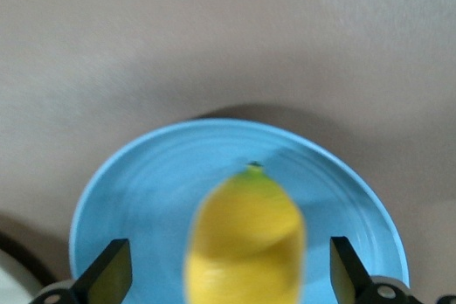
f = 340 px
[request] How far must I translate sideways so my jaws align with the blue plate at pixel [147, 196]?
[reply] Centering the tool tip on the blue plate at pixel [147, 196] calls for a sideways translation of 0.057 m left.
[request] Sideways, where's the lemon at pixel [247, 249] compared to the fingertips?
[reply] The side-to-side move that centers the gripper on the lemon at pixel [247, 249] is 0.008 m right.
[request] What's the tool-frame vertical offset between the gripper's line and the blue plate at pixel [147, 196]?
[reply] On the wrist cam picture, the blue plate at pixel [147, 196] is away from where the fingers aim, vertically, by 0.004 m up.
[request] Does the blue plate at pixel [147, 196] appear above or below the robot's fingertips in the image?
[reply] In the image, the blue plate at pixel [147, 196] is above the robot's fingertips.
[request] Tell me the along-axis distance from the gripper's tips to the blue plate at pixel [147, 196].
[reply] To be level with the blue plate at pixel [147, 196], the gripper must still advance 0.055 m.
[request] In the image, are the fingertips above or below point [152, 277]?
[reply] The fingertips appear above point [152, 277] in the image.
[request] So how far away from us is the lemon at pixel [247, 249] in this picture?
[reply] Seen from the camera, the lemon at pixel [247, 249] lies at a depth of 0.160 m.
